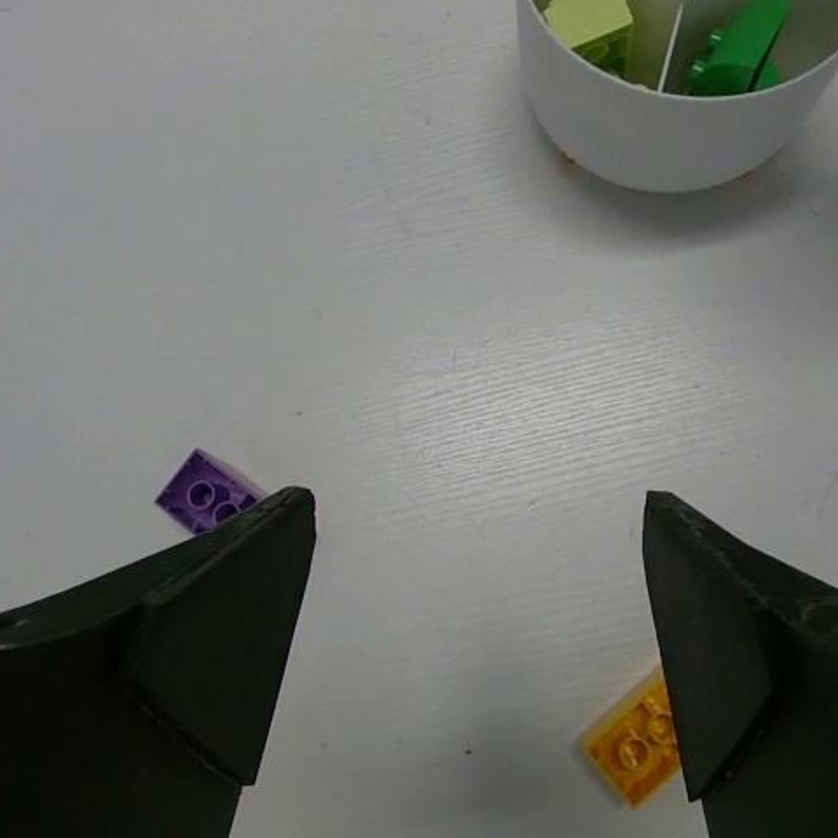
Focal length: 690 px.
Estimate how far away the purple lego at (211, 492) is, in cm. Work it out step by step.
True size ≈ 3.5 cm
Endpoints: (185, 528), (231, 467)
Size in the image = √((231 - 185)² + (528 - 467)²) = 76 px
Depth = focal length × true size / size in the image = 690 × 3.5 / 76 = 31.8 cm
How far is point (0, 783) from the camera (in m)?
0.06
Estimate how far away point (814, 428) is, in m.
0.33
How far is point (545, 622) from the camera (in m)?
0.32
